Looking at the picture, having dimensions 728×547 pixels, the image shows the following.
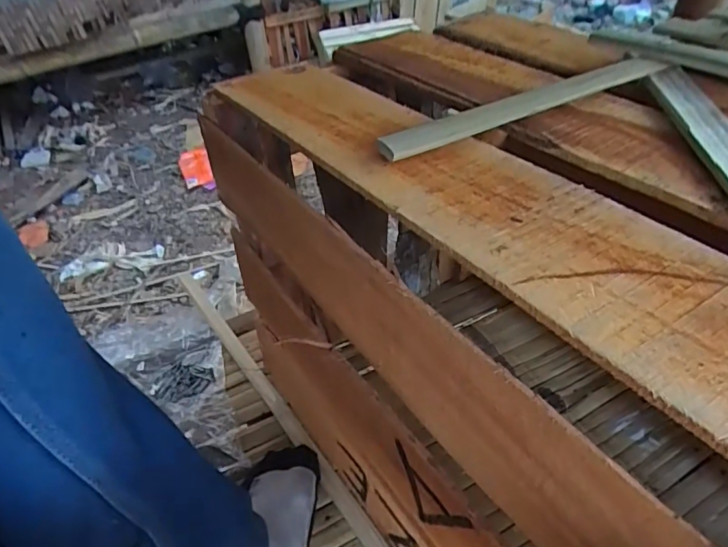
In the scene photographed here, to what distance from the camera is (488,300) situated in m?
0.716

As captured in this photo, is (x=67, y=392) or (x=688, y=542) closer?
(x=688, y=542)

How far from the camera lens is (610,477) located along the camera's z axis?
0.581 ft

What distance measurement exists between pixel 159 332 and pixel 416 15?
7.959ft

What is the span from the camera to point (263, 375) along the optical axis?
0.640 meters

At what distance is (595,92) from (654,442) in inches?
15.46

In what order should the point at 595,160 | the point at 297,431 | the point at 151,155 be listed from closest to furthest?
the point at 595,160 → the point at 297,431 → the point at 151,155

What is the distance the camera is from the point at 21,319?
312 millimetres

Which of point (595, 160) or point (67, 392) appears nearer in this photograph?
point (595, 160)

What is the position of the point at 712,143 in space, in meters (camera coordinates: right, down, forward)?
(0.190, -0.071, 0.279)

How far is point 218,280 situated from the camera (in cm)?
178.2

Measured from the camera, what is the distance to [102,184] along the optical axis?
2.357 metres

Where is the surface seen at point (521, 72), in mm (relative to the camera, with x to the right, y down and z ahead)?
(125, -160, 407)

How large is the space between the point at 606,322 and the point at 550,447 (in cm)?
5.3

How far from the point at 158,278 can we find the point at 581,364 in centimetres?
159.2

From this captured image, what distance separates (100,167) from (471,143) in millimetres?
2479

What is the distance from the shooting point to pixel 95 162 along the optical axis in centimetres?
244.7

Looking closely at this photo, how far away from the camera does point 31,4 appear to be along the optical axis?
2.126m

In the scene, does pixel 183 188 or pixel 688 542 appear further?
pixel 183 188

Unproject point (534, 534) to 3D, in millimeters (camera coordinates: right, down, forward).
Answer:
(79, 121, 238)

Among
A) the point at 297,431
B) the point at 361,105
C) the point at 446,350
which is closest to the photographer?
the point at 446,350

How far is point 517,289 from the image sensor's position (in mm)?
211

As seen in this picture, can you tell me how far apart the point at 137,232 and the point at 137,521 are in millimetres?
1936
